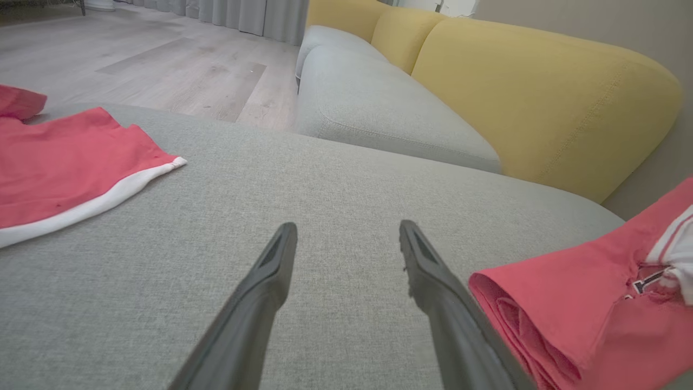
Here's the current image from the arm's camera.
The wooden floor at x=136, y=53 lies at roughly 1.6 meters from the camera.
Behind pixel x=122, y=287, at a greater camera distance, sits pixel x=201, y=16, by 2.8 meters.
The 3D distance between the yellow backrest at x=531, y=92 and the grey sofa seat at x=379, y=108 comes to 0.5 meters.
The yellow backrest at x=531, y=92 has a depth from the camera of 0.7 meters.
Seen from the camera, the grey sofa seat at x=379, y=108 lies at a depth of 0.7 meters.
